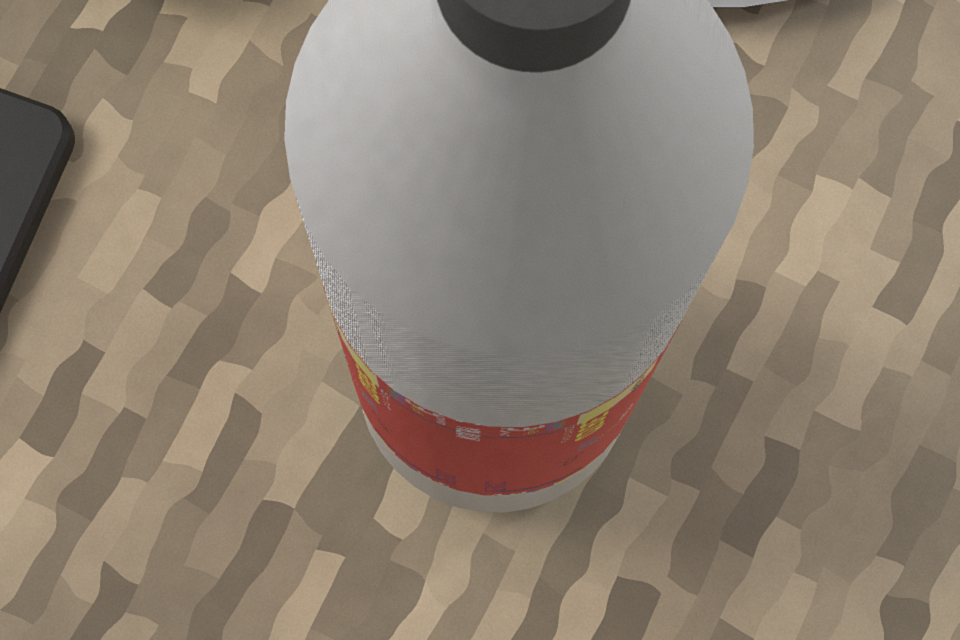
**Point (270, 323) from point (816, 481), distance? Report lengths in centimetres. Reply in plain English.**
Just about 18.2 centimeters.

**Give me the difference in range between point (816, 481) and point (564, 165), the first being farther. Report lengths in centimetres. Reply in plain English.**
26.3 centimeters more distance.

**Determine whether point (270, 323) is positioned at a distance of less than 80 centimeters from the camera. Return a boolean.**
True

